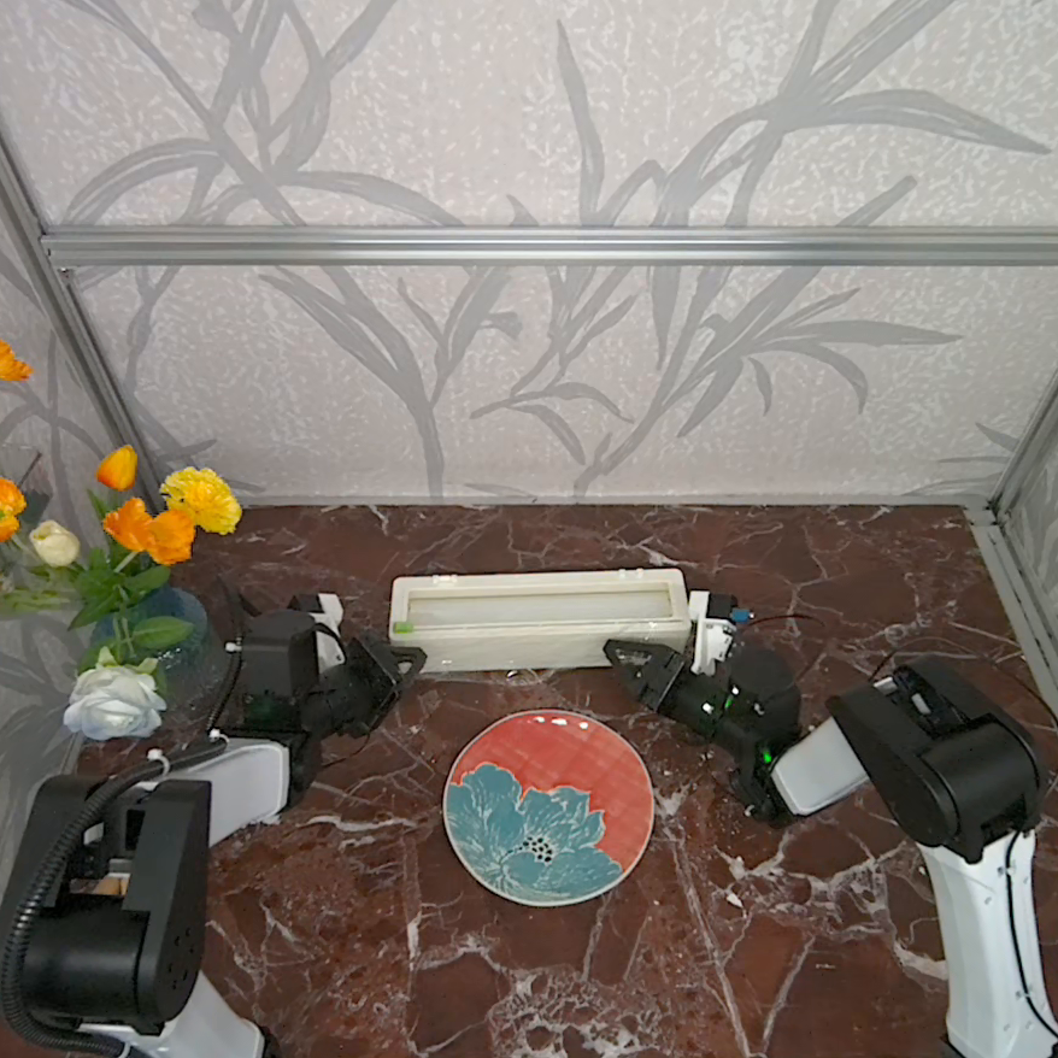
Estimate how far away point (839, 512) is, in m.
1.229
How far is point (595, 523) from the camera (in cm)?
121.5
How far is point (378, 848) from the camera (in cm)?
91.9
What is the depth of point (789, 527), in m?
1.208
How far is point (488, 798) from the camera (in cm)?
94.1
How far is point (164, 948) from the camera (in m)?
0.461
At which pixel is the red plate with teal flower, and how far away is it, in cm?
(545, 809), 93.4 cm
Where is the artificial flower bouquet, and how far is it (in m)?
(118, 698), 0.710 m
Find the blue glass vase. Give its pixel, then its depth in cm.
(169, 629), 80.4 cm
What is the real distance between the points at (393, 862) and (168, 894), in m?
0.455
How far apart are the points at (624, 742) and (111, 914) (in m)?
0.584
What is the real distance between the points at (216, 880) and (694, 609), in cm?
56.6
